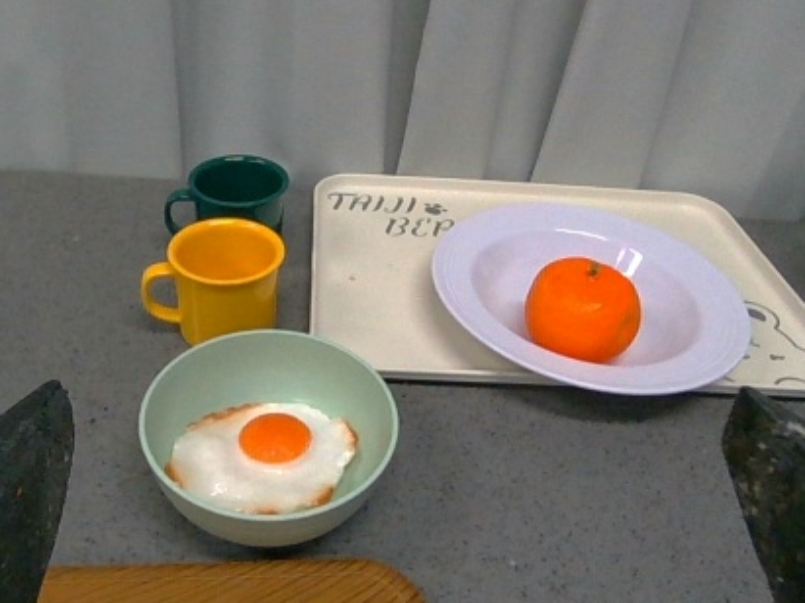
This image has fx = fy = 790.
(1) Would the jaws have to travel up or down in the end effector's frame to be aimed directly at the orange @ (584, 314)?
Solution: down
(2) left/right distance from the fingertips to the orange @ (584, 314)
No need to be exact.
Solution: 16 cm right
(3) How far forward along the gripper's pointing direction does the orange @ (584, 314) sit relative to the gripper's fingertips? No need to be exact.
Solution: around 35 cm
